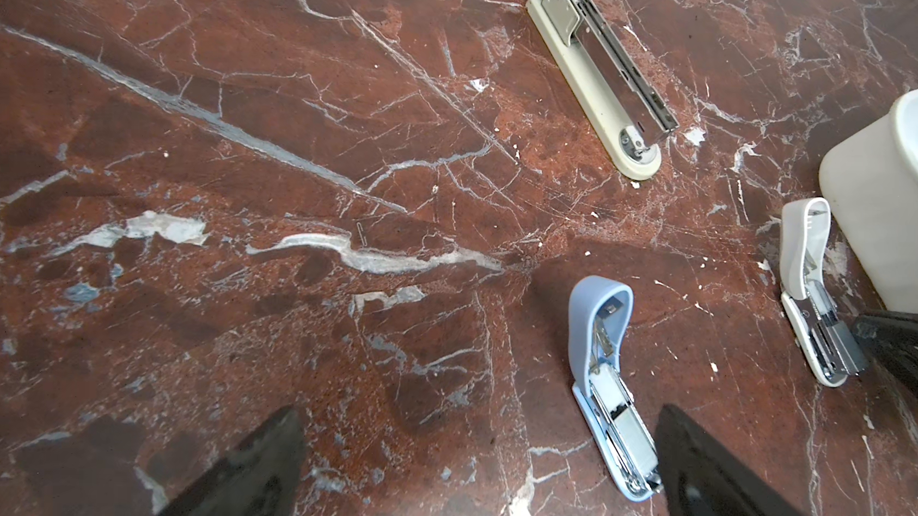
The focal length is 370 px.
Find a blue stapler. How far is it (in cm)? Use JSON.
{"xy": [601, 298], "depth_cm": 15.1}
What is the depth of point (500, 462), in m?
0.172
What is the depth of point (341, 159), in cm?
20.2
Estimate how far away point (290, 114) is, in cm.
20.3
